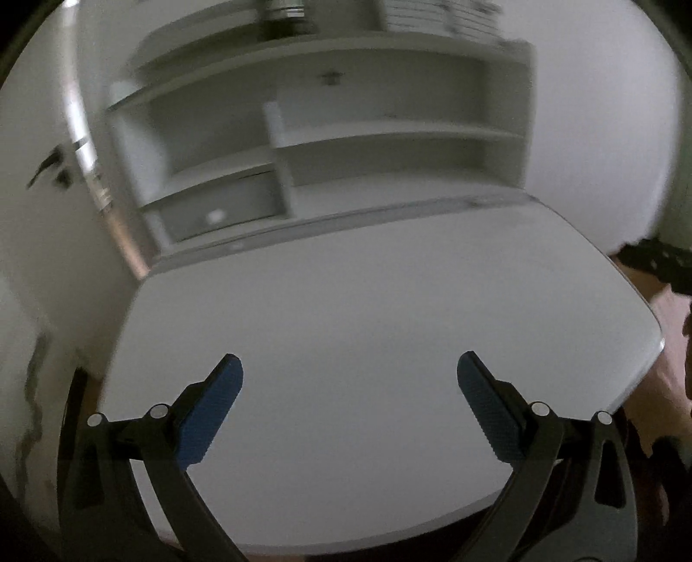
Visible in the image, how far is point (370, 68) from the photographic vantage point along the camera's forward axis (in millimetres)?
395

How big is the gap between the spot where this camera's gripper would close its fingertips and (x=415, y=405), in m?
0.107

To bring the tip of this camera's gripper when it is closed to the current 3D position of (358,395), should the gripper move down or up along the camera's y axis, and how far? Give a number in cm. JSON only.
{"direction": "down", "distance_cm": 6.1}

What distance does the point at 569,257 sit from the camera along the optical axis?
30.1cm

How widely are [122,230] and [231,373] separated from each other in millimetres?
697

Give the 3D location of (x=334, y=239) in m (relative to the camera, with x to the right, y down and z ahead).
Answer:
(-0.019, -0.057, 0.374)

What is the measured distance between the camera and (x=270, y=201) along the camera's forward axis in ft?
1.372

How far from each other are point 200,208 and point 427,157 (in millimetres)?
484

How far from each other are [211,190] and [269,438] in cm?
36.9

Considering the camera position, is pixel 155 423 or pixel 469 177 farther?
pixel 469 177

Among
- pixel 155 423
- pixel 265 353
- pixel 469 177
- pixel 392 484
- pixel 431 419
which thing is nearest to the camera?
pixel 155 423

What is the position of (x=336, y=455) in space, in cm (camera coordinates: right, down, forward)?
(-0.9, 13.2, 16.9)

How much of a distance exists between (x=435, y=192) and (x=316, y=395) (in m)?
0.412

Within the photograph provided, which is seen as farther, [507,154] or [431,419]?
[507,154]

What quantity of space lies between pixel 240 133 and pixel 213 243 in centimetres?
22.6

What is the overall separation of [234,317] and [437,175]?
490 millimetres

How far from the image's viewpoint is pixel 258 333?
26.3cm

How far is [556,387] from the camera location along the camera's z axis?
0.576 ft

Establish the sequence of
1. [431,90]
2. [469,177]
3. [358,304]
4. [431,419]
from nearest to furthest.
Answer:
[431,419] < [358,304] < [431,90] < [469,177]

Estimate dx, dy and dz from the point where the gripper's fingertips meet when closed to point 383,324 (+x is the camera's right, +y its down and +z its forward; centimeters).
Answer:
(3.5, 0.9, 12.8)

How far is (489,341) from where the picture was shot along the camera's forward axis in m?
0.227

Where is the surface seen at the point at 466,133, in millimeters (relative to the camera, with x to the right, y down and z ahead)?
(209, -260, 385)

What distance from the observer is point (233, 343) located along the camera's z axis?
256mm

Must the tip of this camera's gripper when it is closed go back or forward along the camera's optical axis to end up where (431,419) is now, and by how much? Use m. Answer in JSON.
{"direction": "forward", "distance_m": 0.052}

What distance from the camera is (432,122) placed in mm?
443

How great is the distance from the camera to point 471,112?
1.563 feet

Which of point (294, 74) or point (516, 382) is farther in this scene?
point (294, 74)
